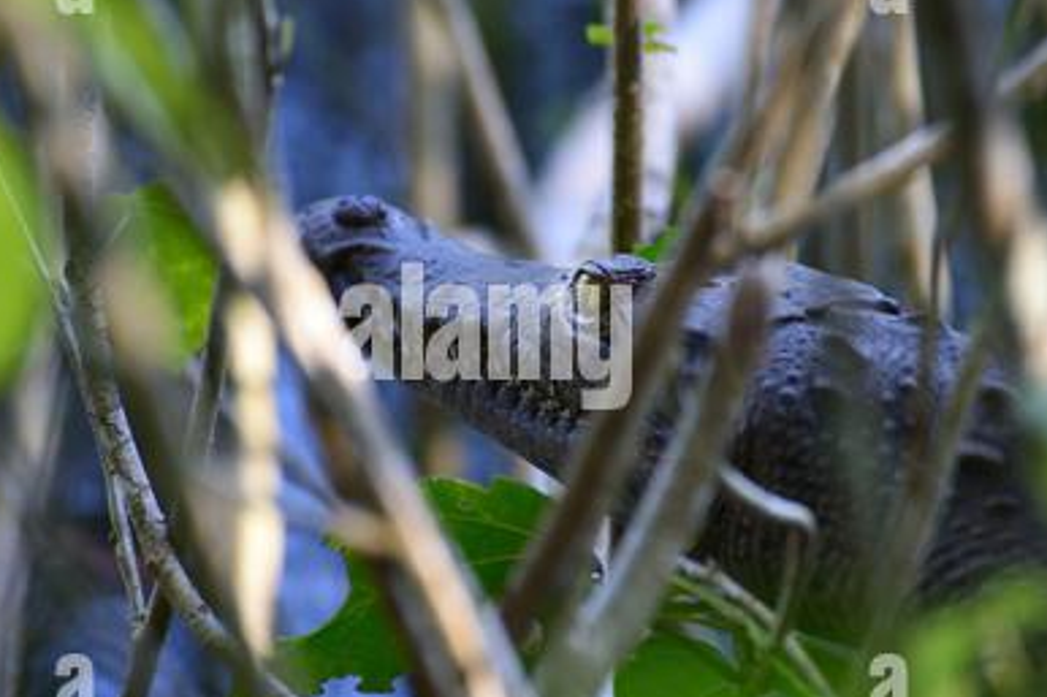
### Along the viewing direction, how far away is the branch at (657, 524)?
[A] 2.28 meters
[B] 4.29 meters
[C] 1.21 meters
[D] 0.64 meters
[C] 1.21 meters

### The thin twig at (161, 603) is how far from the camera?
[A] 2.41 meters
[B] 1.58 meters
[B] 1.58 meters

### What is the distance between the camera and the green leaf at (364, 608)?
[A] 0.37 meters
[B] 1.68 meters
[C] 0.79 meters
[B] 1.68 meters

